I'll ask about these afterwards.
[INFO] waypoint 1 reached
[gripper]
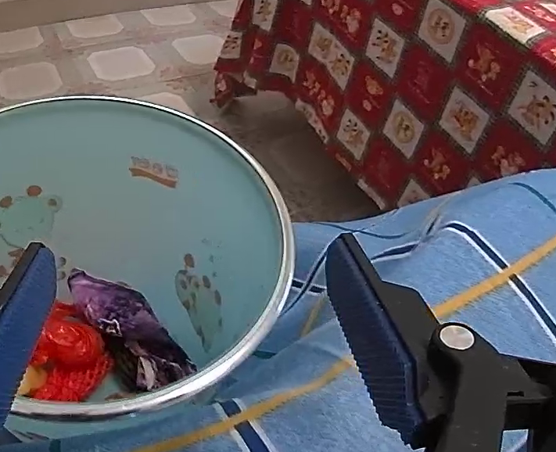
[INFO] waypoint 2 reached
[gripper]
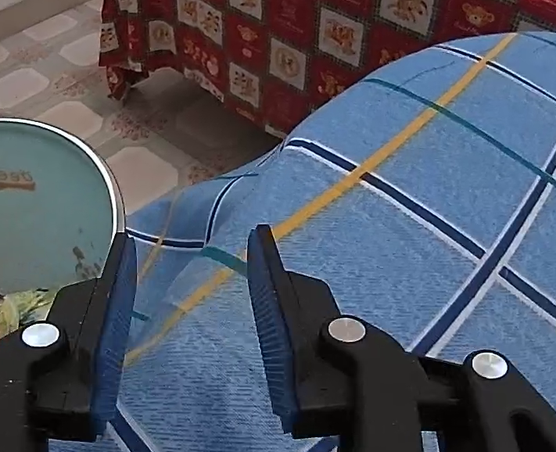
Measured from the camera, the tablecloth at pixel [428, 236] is 21.4 centimetres away.
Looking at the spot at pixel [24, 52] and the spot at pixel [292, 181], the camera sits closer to the spot at pixel [292, 181].
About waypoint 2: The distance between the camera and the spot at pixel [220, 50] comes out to 87.6 centimetres.
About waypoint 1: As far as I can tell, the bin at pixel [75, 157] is 31.8 centimetres from the camera.
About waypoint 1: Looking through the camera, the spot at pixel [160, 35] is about 153.1 centimetres away.
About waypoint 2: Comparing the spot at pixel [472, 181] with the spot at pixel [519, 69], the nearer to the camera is the spot at pixel [472, 181].
